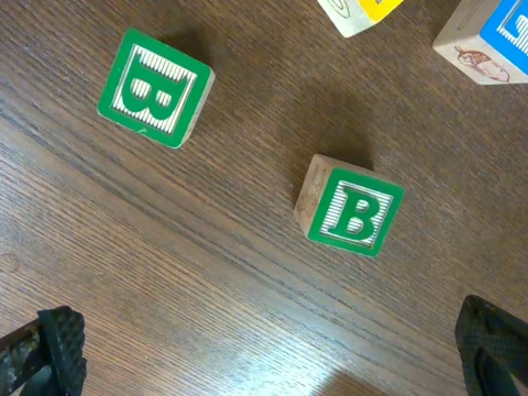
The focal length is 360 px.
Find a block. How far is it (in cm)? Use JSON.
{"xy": [160, 81], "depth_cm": 12.0}
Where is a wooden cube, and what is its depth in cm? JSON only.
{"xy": [354, 15], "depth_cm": 12.7}
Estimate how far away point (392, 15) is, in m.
0.146
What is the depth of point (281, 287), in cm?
17.6
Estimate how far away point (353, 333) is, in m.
0.186
